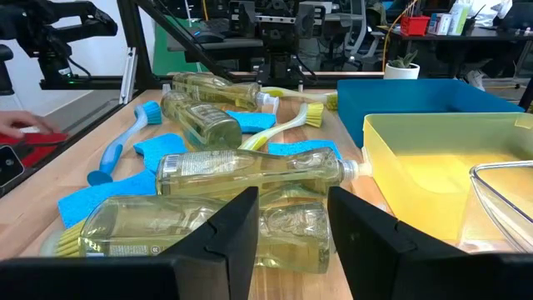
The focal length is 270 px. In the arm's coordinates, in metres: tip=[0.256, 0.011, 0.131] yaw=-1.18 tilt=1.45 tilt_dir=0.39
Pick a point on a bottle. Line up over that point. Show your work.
Bottle: pixel (179, 222)
Spot straight below the gripper: below the image
Offset right in the image ≈ -0.079 m
Offset up in the image ≈ 0.062 m
Image right, in the arm's axes = (cos(yaw), sin(yaw)) = (cos(-1.18), sin(-1.18)) = (0.381, -0.925)
Image up, in the arm's axes = (-sin(yaw), cos(yaw)) = (0.925, 0.381)
Move = offset right * image right + offset up * image up = -0.079 * (0.381, -0.925) + 0.062 * (0.925, 0.381) = (0.027, 0.097) m
Goal = tip + move = (0.256, 0.011) + (0.027, 0.097) = (0.283, 0.108) m
Length of the move = sqrt(0.027^2 + 0.097^2) = 0.101 m
Lined up before moving (within 0.02 m)? 0.101 >= 0.02, so no
